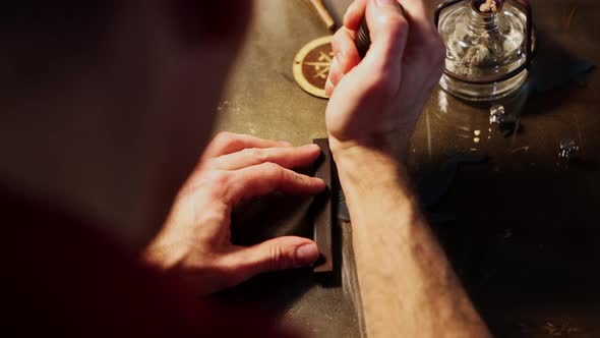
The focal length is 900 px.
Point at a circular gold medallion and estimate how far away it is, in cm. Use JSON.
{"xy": [314, 66], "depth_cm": 101.0}
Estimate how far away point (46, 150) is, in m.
0.515
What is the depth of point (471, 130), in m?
0.934
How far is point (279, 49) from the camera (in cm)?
103.8
